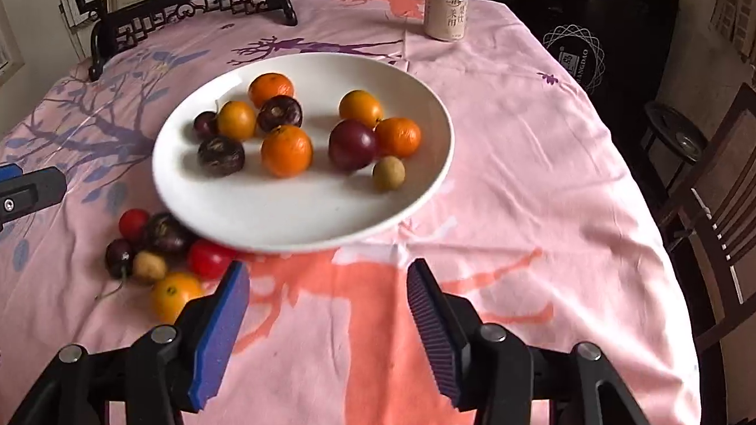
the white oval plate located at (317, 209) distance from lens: 254 millimeters
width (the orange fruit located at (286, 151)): 40 millimeters
